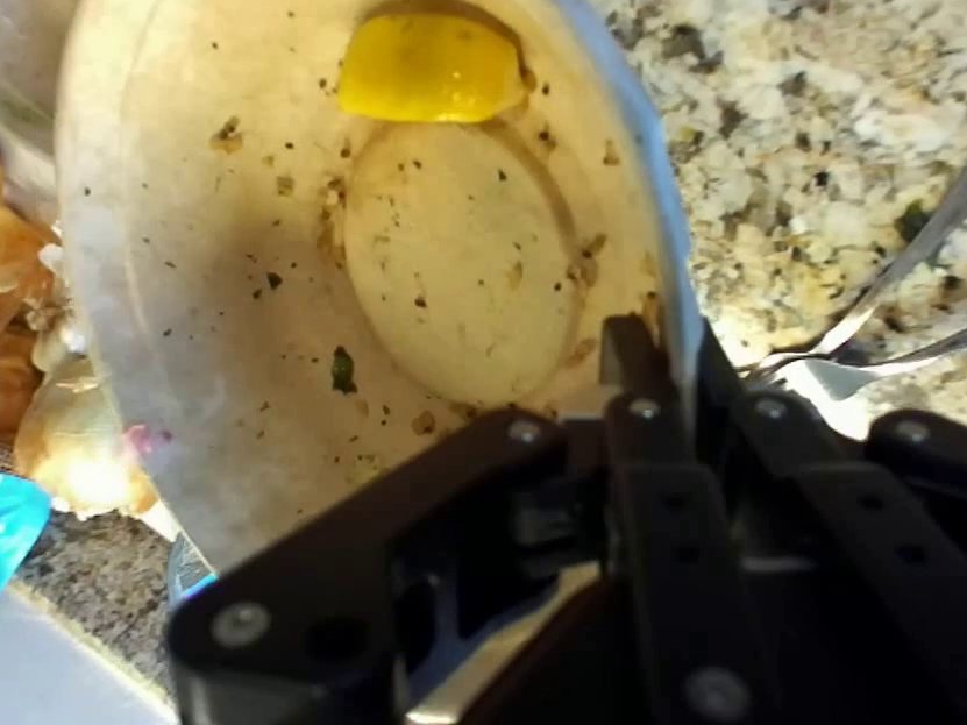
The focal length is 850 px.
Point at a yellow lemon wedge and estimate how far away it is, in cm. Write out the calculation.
Position in the image: (433, 71)
Opposite edges: (432, 13), (432, 121)
Span in pixels = 121 - 13 = 108 px
Real span ≈ 2.4 cm
Depth = focal length · real span / span in pixels = 850 · 2.4 / 108 = 18.9 cm
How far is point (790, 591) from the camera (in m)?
0.093
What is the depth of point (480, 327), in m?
0.237
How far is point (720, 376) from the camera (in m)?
0.142
